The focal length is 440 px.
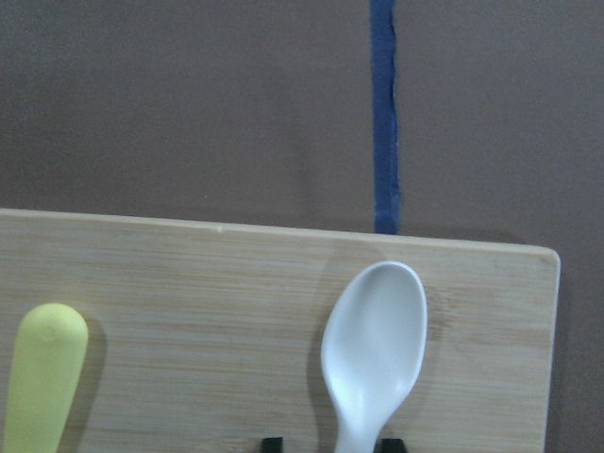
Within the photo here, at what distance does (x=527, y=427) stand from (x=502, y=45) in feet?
0.458

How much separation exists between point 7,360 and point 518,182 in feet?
0.639

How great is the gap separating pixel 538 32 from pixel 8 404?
229 mm

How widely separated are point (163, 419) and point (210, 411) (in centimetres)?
1.6

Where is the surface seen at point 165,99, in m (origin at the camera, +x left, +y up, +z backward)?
(0.052, 0.049, -0.166)

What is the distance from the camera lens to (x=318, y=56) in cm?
16.6

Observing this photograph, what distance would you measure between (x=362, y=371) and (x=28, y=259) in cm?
11.9

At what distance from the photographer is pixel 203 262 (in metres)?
0.150

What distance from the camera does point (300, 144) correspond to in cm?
16.6

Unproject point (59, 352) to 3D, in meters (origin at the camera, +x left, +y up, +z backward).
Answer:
(0.078, -0.040, -0.142)

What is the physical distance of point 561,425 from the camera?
0.557 ft

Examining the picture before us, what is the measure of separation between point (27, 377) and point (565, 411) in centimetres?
19.4

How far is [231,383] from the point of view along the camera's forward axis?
0.150 meters

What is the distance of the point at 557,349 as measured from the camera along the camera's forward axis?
0.169 m

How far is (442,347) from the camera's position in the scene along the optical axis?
151 mm

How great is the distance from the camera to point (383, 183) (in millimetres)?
167

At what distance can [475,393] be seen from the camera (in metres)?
0.152

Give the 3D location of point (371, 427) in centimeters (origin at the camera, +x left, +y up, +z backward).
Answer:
(-2.2, -6.3, -13.9)
